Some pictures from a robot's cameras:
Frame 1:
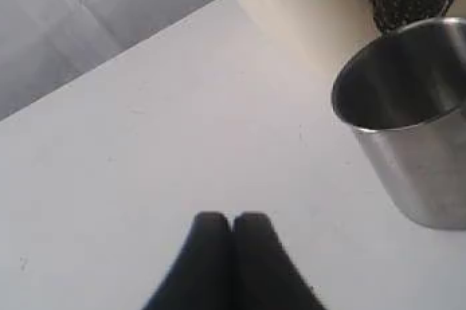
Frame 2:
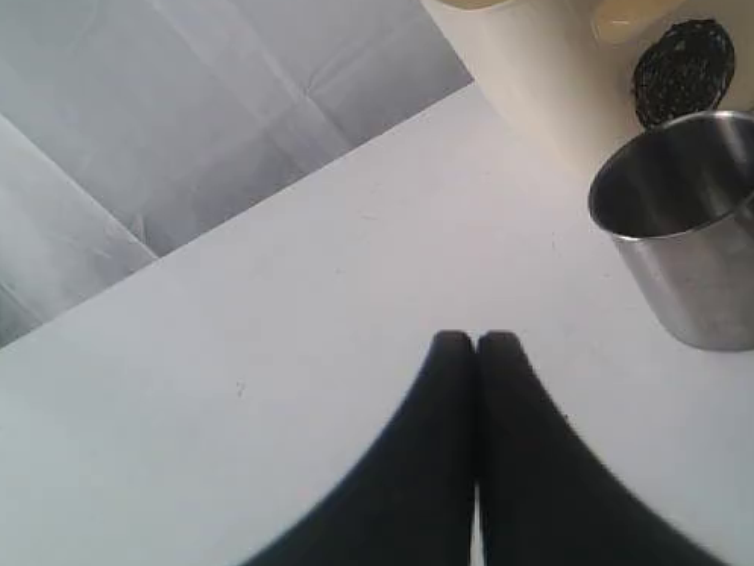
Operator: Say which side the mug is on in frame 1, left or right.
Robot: right
